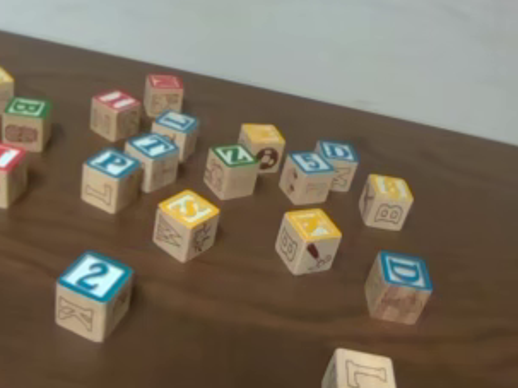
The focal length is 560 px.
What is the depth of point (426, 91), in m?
0.60
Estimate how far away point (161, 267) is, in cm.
35.1
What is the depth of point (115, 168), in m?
0.37
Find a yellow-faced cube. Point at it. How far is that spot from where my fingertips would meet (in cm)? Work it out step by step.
Where the fingertips would meet: at (244, 372), depth ~ 9.5 cm
Yellow-faced cube: at (188, 216), depth ~ 34.9 cm
Forward = object depth - fingertip depth = 34.9 - 9.5 = 25.4 cm
Right of the fingertips ~ -3.6 cm
Down from the fingertips ~ -0.5 cm
Straight-line distance = sqrt(forward**2 + right**2 + down**2) = sqrt(25.4**2 + (-3.6)**2 + (-0.5)**2) = 25.7 cm
